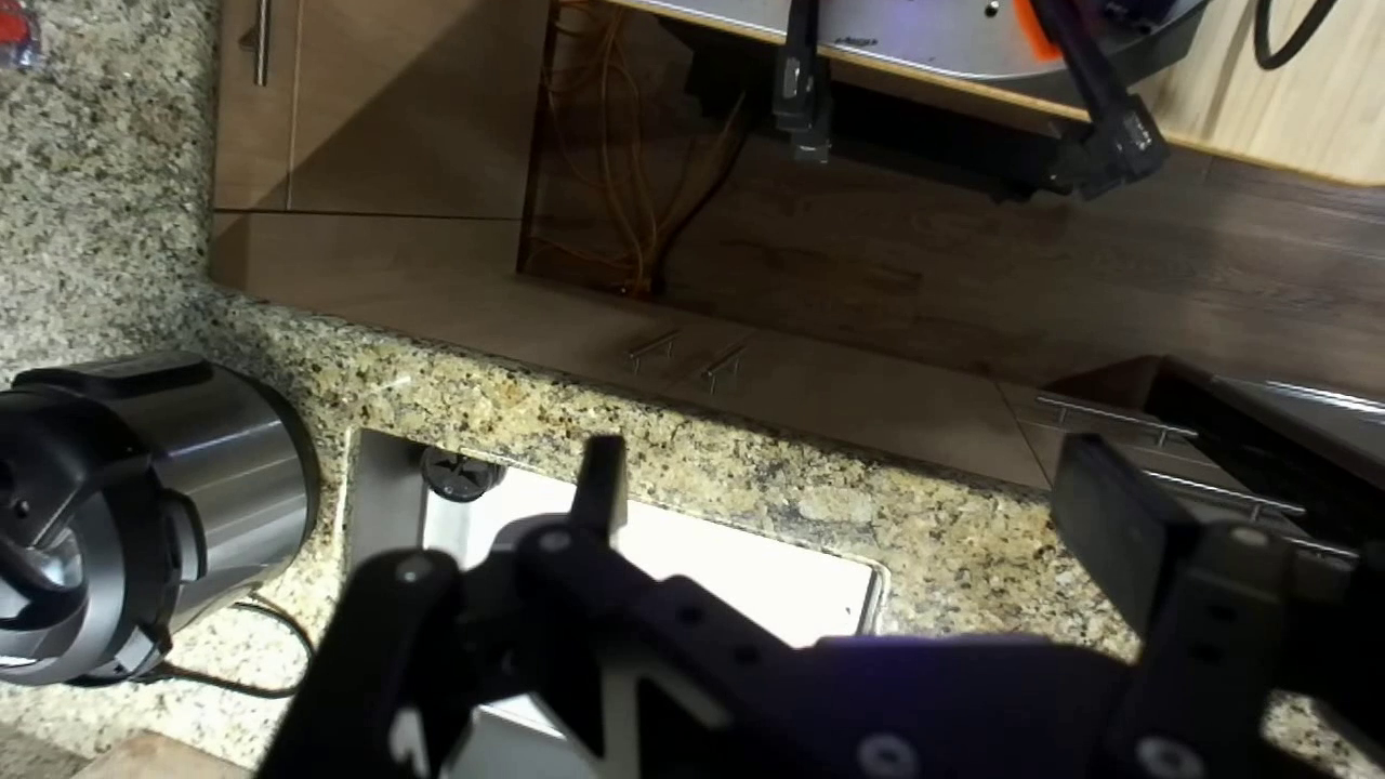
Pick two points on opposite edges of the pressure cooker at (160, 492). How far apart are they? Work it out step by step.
Real span ~ 26.2 cm
Opposite edges: (160, 353), (160, 662)
Apparent span = 662 - 353 = 309 px
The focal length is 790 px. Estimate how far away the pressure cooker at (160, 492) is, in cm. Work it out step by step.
Depth = focal length * real span / apparent span = 790 * 26.2 / 309 = 67.0 cm
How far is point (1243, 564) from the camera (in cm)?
11.2
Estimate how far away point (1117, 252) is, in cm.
128.4
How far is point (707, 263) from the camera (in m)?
1.46
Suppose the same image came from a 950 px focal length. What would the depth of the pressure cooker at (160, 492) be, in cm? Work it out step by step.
Depth = focal length * real span / apparent span = 950 * 26.2 / 309 = 80.6 cm
